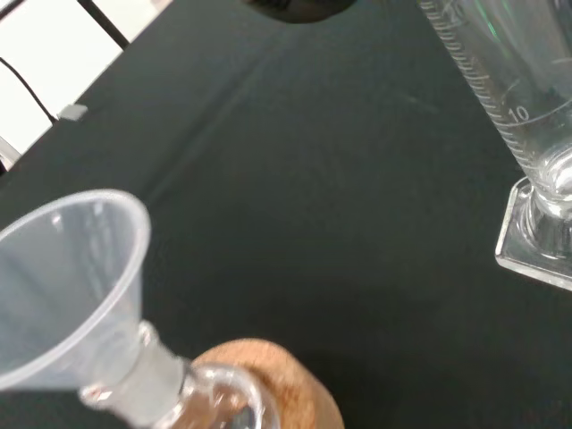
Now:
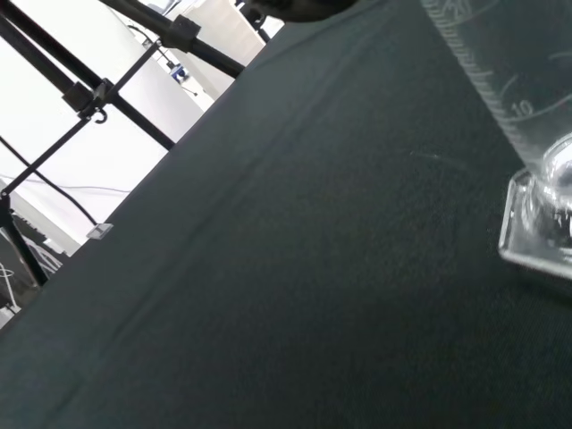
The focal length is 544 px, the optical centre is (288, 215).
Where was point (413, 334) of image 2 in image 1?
[403, 223]
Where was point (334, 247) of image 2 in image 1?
[336, 158]
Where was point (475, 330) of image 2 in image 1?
[444, 222]
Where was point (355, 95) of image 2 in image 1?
[339, 27]
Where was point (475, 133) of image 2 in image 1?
[446, 85]
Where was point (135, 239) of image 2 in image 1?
[122, 127]
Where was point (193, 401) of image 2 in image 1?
[229, 260]
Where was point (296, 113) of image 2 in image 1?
[280, 32]
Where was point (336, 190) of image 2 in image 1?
[332, 113]
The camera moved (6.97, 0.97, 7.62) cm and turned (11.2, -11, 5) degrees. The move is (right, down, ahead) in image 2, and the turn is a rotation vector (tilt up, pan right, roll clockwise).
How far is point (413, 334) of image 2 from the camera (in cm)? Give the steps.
Match in image 1: (403, 223)
Lens distortion: small
Corrected for the turn = (403, 223) rotated by (-11.2, 11, -5) degrees = (527, 319)
Parallax in x = 527 - 413 = 114 px
Pixels from centre = 527 - 288 = 239 px
Depth = (focal length * move right - pixels from centre * move ahead) / parallax = (544 * 6.97 - 239 * 7.62) / 114 = (3791.68 - 1821.18) / 114 = 1970.5 / 114 = 17.3 cm
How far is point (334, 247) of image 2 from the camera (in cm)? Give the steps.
Match in image 1: (336, 158)
Lens distortion: small
Corrected for the turn = (336, 158) rotated by (-11.2, 11, -5) degrees = (444, 256)
Parallax in x = 444 - 334 = 110 px
Pixels from centre = 444 - 288 = 156 px
Depth = (focal length * move right - pixels from centre * move ahead) / parallax = (544 * 6.97 - 156 * 7.62) / 110 = (3791.68 - 1188.72) / 110 = 2602.96 / 110 = 23.7 cm
